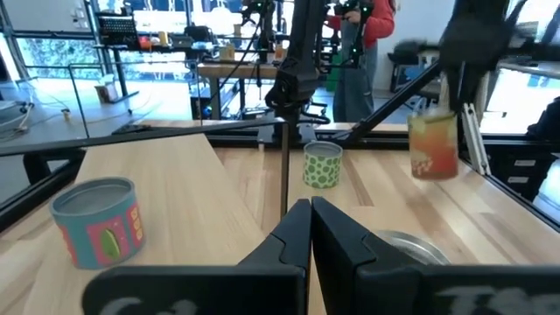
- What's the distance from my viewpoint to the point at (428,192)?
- Looks like 0.46 metres.
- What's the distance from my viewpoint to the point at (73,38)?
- Looks like 3.40 metres.
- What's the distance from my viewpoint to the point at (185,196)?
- Looks like 0.35 metres.
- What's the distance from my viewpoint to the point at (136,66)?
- Looks like 3.52 metres.
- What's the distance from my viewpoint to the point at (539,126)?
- Looks like 0.64 metres.
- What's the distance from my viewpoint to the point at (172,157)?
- Looks like 0.45 metres.
